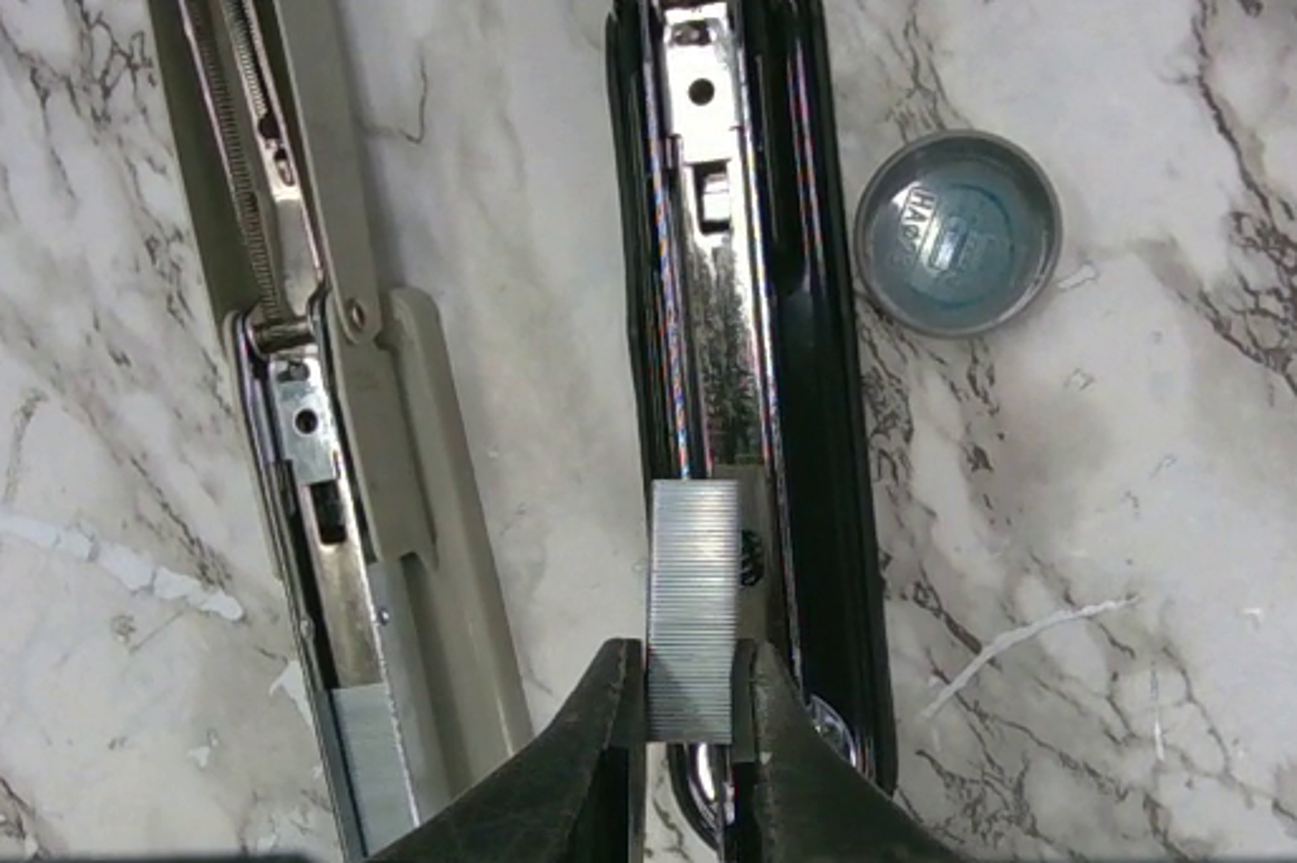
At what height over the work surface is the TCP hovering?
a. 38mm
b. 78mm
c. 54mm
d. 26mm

c

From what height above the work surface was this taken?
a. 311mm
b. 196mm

b

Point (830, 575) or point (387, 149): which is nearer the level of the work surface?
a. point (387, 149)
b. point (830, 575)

a

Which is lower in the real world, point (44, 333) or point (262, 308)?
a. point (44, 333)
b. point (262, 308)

a

